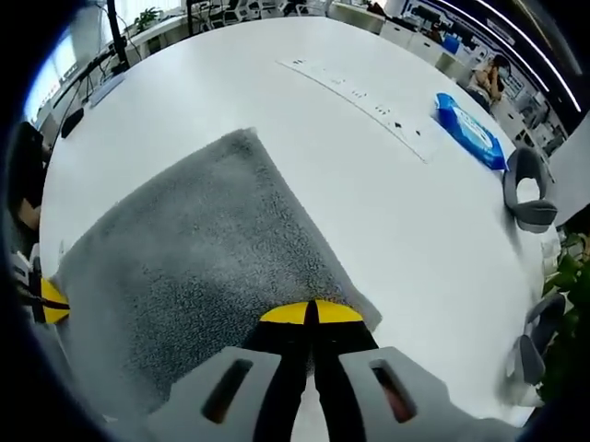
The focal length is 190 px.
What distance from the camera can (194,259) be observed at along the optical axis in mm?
109

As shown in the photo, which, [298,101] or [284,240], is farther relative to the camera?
[298,101]

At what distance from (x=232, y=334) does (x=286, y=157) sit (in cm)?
14.8

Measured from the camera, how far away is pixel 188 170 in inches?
5.11

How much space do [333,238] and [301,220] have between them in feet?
0.102

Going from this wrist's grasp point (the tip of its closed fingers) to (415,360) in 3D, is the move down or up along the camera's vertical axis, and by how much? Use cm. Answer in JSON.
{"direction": "down", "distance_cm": 6.9}

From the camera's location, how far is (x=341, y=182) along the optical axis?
0.167 metres

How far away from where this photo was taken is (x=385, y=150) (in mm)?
193

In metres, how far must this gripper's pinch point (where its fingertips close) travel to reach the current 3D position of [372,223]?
0.071

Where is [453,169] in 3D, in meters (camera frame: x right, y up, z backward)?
(0.200, 0.061, -0.204)

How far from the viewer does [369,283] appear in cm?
13.5

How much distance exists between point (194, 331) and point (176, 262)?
4.7cm

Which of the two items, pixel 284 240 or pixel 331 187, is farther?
pixel 331 187

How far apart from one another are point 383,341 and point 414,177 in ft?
0.534

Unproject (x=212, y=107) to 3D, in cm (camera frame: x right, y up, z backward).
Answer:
(-11.3, 13.0, -19.1)

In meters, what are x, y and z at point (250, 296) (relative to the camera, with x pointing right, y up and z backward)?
(-0.033, -0.049, -0.107)

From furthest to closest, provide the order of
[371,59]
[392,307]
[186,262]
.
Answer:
[371,59]
[392,307]
[186,262]

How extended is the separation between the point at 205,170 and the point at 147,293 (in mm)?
101

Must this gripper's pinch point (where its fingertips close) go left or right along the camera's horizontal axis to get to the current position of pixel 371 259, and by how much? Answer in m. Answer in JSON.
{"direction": "right", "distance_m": 0.040}

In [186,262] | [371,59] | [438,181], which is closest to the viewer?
[186,262]

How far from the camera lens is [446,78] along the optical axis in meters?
0.424

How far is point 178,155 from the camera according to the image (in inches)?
6.25

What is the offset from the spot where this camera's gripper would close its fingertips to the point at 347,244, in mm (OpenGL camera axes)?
(20, 33, -18)

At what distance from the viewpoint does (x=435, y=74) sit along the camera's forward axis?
40.5 centimetres

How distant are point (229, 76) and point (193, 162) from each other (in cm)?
19.2

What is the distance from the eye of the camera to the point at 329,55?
0.294 m
